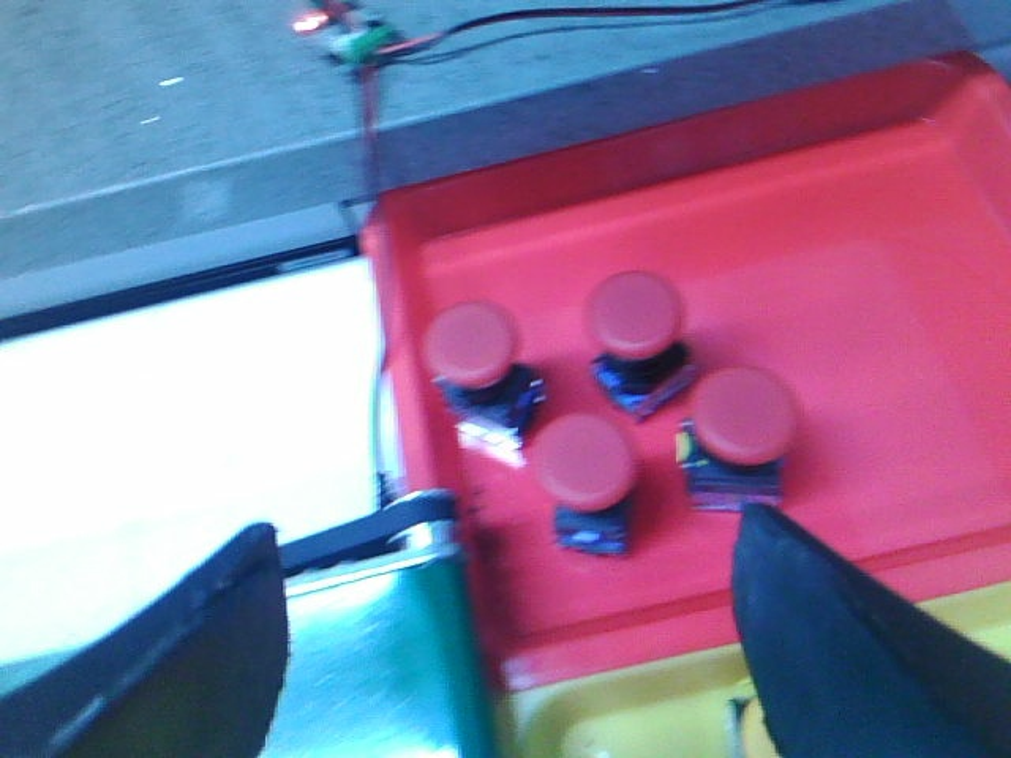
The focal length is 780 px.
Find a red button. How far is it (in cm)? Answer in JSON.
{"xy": [585, 461], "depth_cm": 27.7}
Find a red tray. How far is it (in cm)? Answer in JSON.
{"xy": [826, 221], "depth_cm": 39.6}
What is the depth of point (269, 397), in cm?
39.8
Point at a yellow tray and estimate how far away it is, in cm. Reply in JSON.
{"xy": [657, 709], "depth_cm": 30.7}
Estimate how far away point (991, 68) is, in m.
0.385
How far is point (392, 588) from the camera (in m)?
0.273
